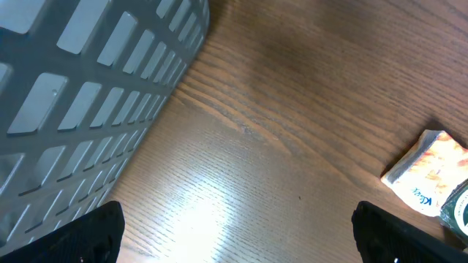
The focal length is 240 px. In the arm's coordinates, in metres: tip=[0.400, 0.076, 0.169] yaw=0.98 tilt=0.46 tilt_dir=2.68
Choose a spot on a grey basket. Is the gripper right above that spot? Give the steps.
Grey basket: at (98, 54)
Going straight down, the gripper lands at: (243, 161)
Error right in the picture ≈ -0.061 m
Error up in the picture ≈ 0.068 m
Picture right, in the arm's axes = (cos(yaw), sin(yaw)) = (cos(0.98), sin(0.98)) = (0.557, 0.830)
Picture up, in the arm's axes = (-sin(yaw), cos(yaw)) = (-0.830, 0.557)
Move = error right · picture right + error up · picture up = -0.061 · (0.557, 0.830) + 0.068 · (-0.830, 0.557) = (-0.090, -0.013) m
New position = tip + move = (0.400, 0.076) + (-0.090, -0.013) = (0.310, 0.063) m
Distance to move = √((-0.090)² + (-0.013)²) = 0.091 m
Lined up (within 0.02 m)? 0.091 ≥ 0.02, so no
